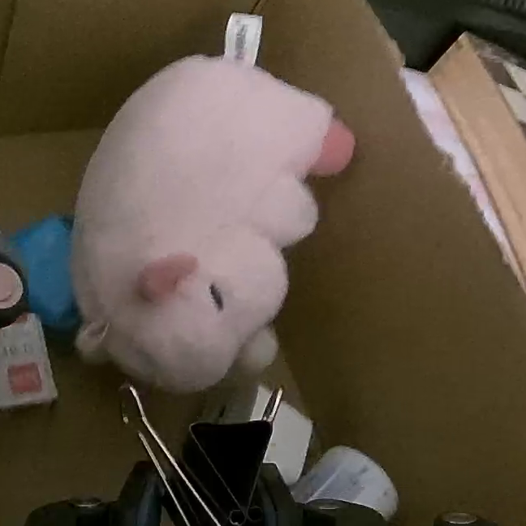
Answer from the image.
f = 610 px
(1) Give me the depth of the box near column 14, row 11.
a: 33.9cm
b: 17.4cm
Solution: b
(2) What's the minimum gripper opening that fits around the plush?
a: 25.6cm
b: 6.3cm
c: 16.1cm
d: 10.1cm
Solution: b
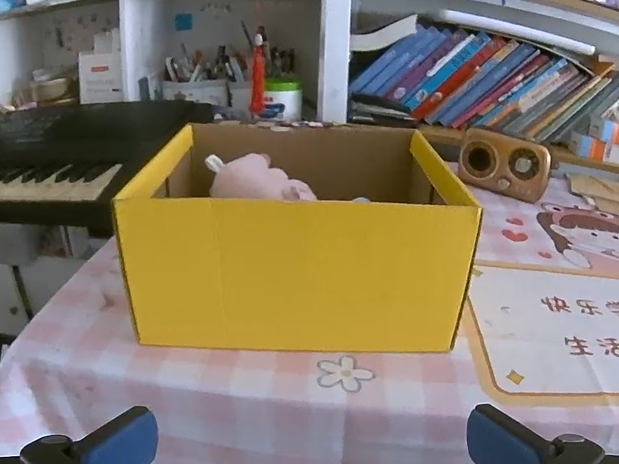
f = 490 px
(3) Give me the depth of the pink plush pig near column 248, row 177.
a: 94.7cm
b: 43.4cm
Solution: b
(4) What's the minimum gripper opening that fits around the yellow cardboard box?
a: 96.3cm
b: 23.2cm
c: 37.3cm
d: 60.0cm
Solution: b
